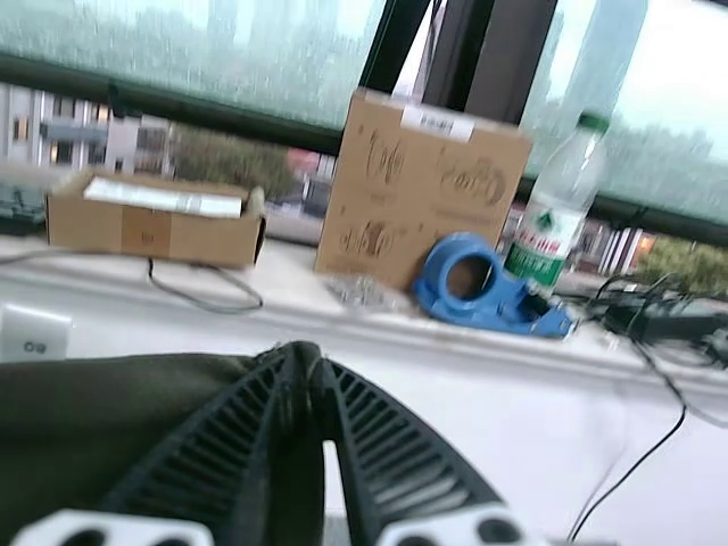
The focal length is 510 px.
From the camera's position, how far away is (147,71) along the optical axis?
85.9cm

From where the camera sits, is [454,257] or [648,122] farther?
[648,122]

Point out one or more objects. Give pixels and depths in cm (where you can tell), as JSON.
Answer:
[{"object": "tall cardboard box", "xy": [421, 188], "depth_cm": 52.9}, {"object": "bottle", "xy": [557, 217], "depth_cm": 53.7}, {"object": "flat box", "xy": [154, 217], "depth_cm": 46.0}, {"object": "white ledge", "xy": [286, 300], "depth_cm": 48.0}, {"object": "shirt", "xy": [115, 422]}, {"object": "blue tape dispenser", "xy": [478, 286], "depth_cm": 55.6}]

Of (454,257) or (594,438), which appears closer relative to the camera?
(454,257)

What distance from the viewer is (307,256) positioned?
59.8 centimetres

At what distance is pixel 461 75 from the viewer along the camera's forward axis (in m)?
0.565

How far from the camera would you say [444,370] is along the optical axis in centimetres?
56.1

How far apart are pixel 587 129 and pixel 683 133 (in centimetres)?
56.1

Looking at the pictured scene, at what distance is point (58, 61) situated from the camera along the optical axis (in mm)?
835

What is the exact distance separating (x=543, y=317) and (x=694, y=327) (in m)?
0.226

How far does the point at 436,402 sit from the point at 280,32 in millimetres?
653

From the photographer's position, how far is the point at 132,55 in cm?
84.7

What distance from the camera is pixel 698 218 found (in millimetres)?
940

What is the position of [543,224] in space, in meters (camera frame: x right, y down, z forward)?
(0.182, -0.051, 0.546)

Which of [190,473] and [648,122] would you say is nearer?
[190,473]

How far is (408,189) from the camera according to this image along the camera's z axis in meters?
0.529

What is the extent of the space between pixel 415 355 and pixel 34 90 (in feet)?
2.386

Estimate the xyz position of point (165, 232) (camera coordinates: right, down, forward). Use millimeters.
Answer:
(-187, -37, 467)
